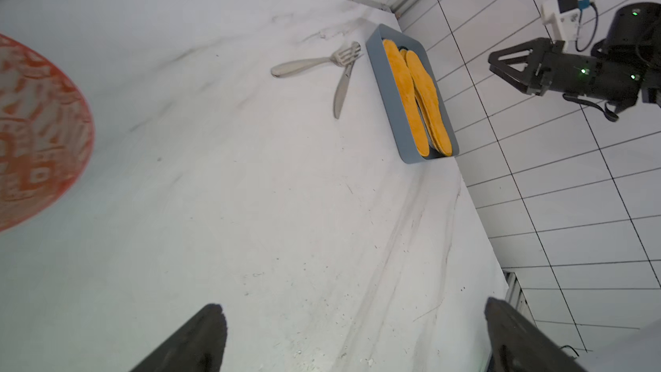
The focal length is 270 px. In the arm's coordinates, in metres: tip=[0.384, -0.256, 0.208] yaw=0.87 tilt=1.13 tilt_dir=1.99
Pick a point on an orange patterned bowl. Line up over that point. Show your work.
Orange patterned bowl: pixel (34, 134)
Spot straight below the gripper: (191, 312)
Gap right in the picture ≈ -0.124 m
Gap up in the picture ≈ 0.098 m
Picture right, in the arm's axes = (cos(yaw), sin(yaw)) = (cos(0.87), sin(0.87)) = (0.645, 0.764)
Picture up, in the arm's axes = (-sin(yaw), cos(yaw)) = (-0.764, 0.645)
Move = gap right · picture right + gap up · picture up = -0.124 · (0.645, 0.764) + 0.098 · (-0.764, 0.645) = (-0.155, -0.032) m
New position = tip + move = (0.384, -0.256) + (-0.155, -0.032) = (0.229, -0.288) m
Length of the move = √((-0.155)² + (-0.032)²) = 0.158 m
Lined up to begin with (within 0.02 m)? 0.158 ≥ 0.02, so no
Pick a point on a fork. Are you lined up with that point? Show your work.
Fork: pixel (344, 56)
Spot straight below the gripper: (191, 312)
Gap right in the picture ≈ 0.151 m
Gap up in the picture ≈ 0.372 m
Picture right, in the arm's axes = (cos(yaw), sin(yaw)) = (cos(0.87), sin(0.87)) = (0.645, 0.764)
Picture up, in the arm's axes = (-sin(yaw), cos(yaw)) = (-0.764, 0.645)
Move = gap right · picture right + gap up · picture up = 0.151 · (0.645, 0.764) + 0.372 · (-0.764, 0.645) = (-0.187, 0.355) m
New position = tip + move = (0.384, -0.256) + (-0.187, 0.355) = (0.197, 0.099) m
Length of the move = √((-0.187)² + 0.355²) = 0.401 m
Lined up (within 0.02 m)? 0.401 ≥ 0.02, so no
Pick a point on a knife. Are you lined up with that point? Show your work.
Knife: pixel (341, 87)
Spot straight below the gripper: (191, 312)
Gap right in the picture ≈ 0.151 m
Gap up in the picture ≈ 0.308 m
Picture right, in the arm's axes = (cos(yaw), sin(yaw)) = (cos(0.87), sin(0.87)) = (0.645, 0.764)
Picture up, in the arm's axes = (-sin(yaw), cos(yaw)) = (-0.764, 0.645)
Move = gap right · picture right + gap up · picture up = 0.151 · (0.645, 0.764) + 0.308 · (-0.764, 0.645) = (-0.138, 0.314) m
New position = tip + move = (0.384, -0.256) + (-0.138, 0.314) = (0.246, 0.058) m
Length of the move = √((-0.138)² + 0.314²) = 0.343 m
Lined up (within 0.02 m)? 0.343 ≥ 0.02, so no
